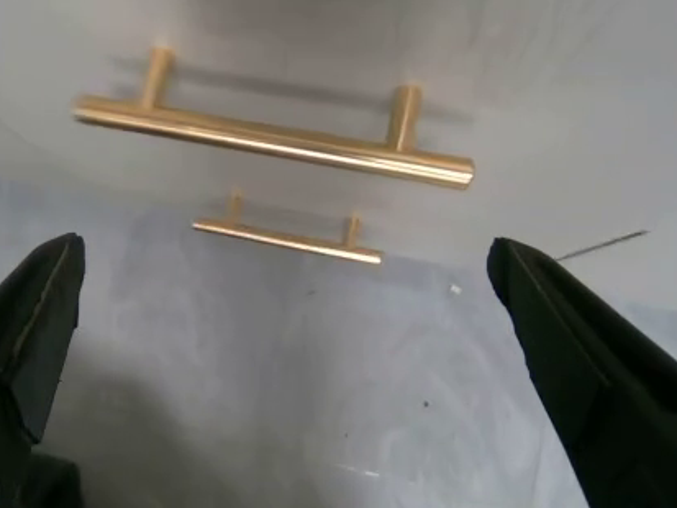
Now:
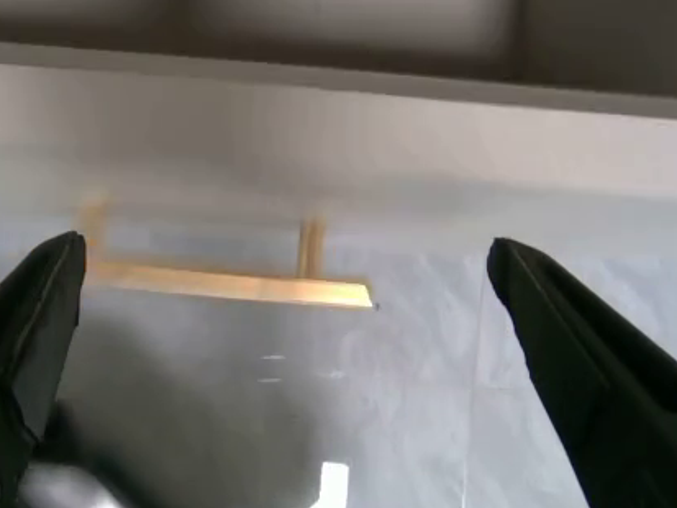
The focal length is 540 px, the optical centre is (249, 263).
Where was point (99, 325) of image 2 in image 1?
[122, 383]
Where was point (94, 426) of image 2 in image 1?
[102, 493]
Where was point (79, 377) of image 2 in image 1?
[95, 436]
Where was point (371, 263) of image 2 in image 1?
[423, 354]
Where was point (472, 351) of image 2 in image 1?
[532, 470]
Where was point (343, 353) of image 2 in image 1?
[382, 451]
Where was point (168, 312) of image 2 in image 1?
[197, 379]
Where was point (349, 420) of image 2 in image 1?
out of view
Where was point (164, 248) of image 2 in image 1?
[203, 310]
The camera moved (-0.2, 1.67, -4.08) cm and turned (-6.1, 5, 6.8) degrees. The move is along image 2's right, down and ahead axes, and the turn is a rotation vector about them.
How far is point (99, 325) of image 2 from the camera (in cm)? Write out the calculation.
In image 1: (122, 383)
Lens distortion: small
With the camera's turn undone = (122, 383) rotated by (6.1, -5, -6.8) degrees = (86, 343)
Parallax in y = 343 - 325 = 18 px
Pixels from centre = 343 - 263 = 80 px
Depth = (focal length · move down - pixels from centre · move ahead) / parallax = (540 · 1.67 - 80 · (-4.08)) / 18 = (901.8 - (-326.4)) / 18 = 1228.2 / 18 = 68.2 cm
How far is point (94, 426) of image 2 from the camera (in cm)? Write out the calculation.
In image 1: (102, 493)
Lens distortion: small
With the camera's turn undone = (102, 493) rotated by (6.1, -5, -6.8) degrees = (82, 451)
Parallax in y = 451 - 426 = 25 px
Pixels from centre = 451 - 263 = 188 px
Depth = (focal length · move down - pixels from centre · move ahead) / parallax = (540 · 1.67 - 188 · (-4.08)) / 25 = (901.8 - (-767.04)) / 25 = 1668.84 / 25 = 66.8 cm
